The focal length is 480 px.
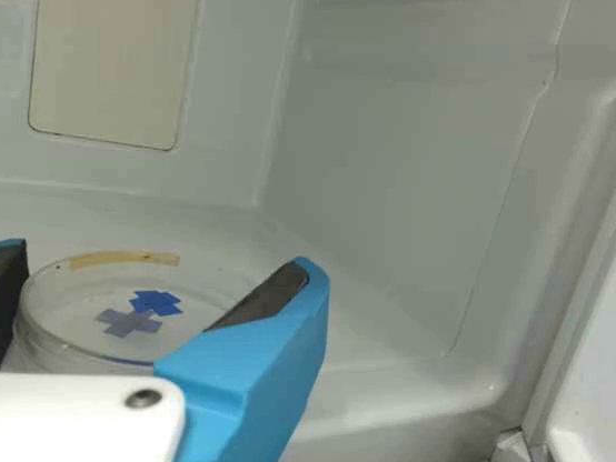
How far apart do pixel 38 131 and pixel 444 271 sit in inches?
10.34

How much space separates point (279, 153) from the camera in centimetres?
36.3

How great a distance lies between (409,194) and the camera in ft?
0.811

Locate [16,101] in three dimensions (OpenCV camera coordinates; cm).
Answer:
(-18.0, -8.0, 29.8)

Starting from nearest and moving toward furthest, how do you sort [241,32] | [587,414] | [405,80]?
[587,414], [405,80], [241,32]

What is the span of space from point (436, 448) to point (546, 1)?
17.9 centimetres

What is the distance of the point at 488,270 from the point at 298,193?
0.526 ft

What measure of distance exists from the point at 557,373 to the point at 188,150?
27.4 centimetres

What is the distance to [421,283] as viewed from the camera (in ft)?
0.770

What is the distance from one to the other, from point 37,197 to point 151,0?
5.75 inches

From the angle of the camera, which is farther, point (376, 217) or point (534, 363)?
point (376, 217)

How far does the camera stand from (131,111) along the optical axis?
0.330 metres

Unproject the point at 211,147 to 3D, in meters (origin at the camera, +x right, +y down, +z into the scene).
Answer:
(-0.072, -0.063, 0.362)

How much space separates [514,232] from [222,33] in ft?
0.811

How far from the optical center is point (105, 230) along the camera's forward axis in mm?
278

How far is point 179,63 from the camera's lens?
33.5 centimetres

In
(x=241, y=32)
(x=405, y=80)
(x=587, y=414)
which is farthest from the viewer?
(x=241, y=32)

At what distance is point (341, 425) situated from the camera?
16.3 cm

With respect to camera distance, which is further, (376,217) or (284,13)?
(284,13)

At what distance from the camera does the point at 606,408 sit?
160 mm

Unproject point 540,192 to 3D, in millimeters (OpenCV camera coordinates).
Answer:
(89, -15, 188)

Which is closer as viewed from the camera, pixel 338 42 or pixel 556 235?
pixel 556 235

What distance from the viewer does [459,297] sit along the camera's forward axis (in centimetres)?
21.6
